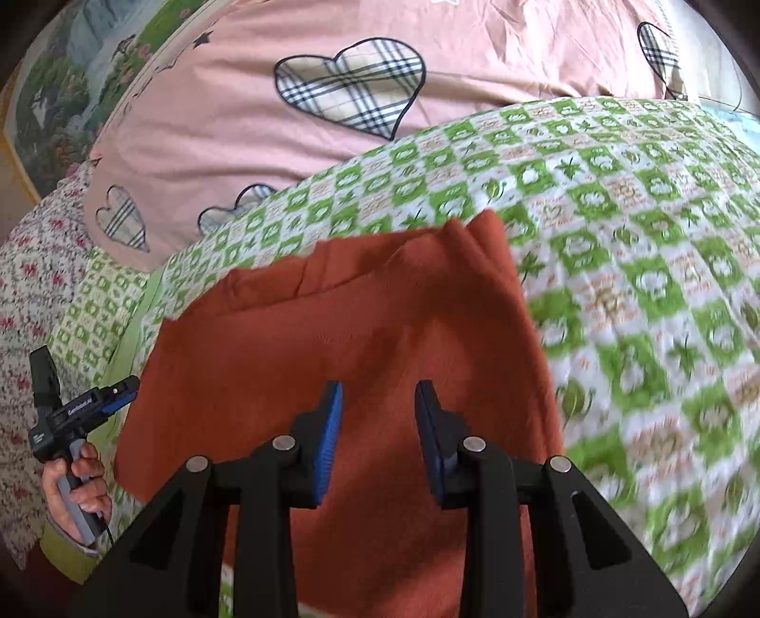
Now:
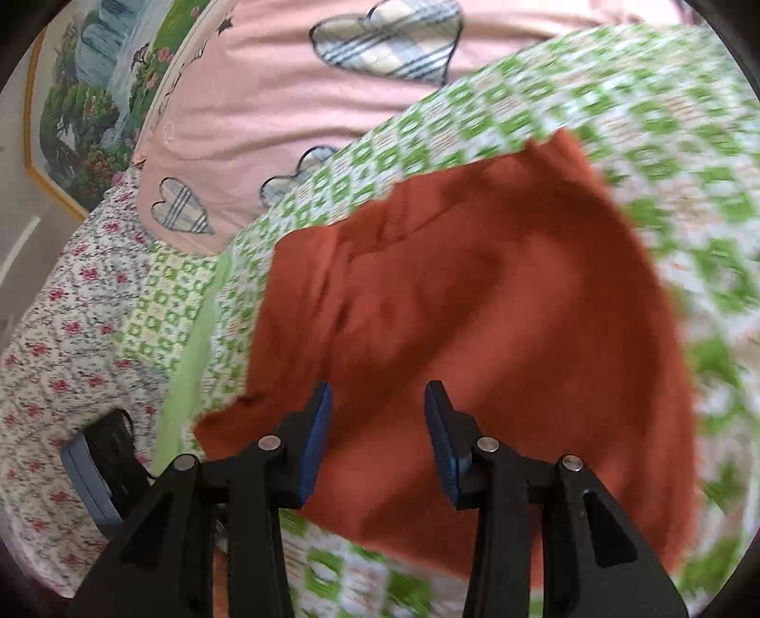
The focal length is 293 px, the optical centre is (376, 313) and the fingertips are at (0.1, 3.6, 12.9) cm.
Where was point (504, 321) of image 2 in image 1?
[394, 406]
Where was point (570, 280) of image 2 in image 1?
[464, 369]
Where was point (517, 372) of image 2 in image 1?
[397, 460]
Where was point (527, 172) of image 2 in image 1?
[442, 252]
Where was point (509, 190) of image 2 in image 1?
[422, 267]
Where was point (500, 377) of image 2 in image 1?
[381, 463]
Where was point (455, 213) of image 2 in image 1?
[368, 281]
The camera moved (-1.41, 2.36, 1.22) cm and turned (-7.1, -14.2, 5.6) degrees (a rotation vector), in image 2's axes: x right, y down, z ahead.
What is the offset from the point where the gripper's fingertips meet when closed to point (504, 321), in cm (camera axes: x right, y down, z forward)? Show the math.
Same point in image 1: (394, 406)
Lens distortion: too large to triangulate
Depth by eye ≈ 14.0 cm
Right of the camera ≈ 6.6 cm
Down from the camera ≈ 0.4 cm
Offset = (right, down, depth) − fingertips = (6.6, 0.4, 14.0) − (0.1, 3.6, 12.9) = (6.5, -3.2, 1.1) cm
Between the fingers? no
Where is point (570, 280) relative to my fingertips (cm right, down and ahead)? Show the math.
Same point in image 1: (464, 369)
Lens distortion: too large to triangulate
Depth by eye ≈ 12.5 cm
Right of the camera ≈ 9.9 cm
Down from the camera ≈ -1.7 cm
Offset = (right, down, depth) − fingertips = (9.9, -1.7, 12.5) − (0.1, 3.6, 12.9) = (9.8, -5.3, -0.4) cm
Between the fingers? no
